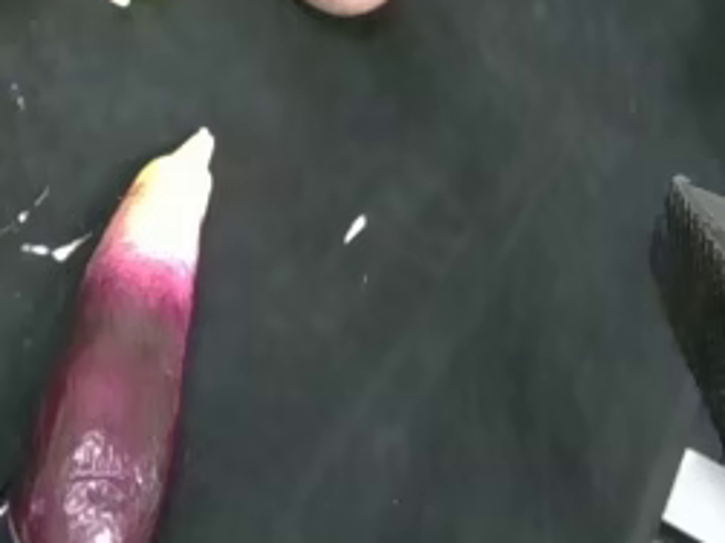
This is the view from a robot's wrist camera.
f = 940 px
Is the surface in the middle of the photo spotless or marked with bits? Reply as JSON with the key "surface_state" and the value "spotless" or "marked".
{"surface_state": "marked"}
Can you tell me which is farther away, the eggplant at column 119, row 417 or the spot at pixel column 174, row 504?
The spot at pixel column 174, row 504 is farther.
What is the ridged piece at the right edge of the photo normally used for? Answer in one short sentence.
It looks like a gripper finger, which is used for grasping and holding things.
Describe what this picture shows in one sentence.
A long, shiny purple object with a pale, pointed tip, resembling an eggplant, lies on a dark surface with a few small white specks, and part of a dark gripper finger shows at the right.
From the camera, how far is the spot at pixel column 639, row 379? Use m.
Close to 0.470 metres.
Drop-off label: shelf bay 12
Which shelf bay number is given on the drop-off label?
Bay 12
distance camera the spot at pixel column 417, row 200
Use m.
Around 0.413 metres.
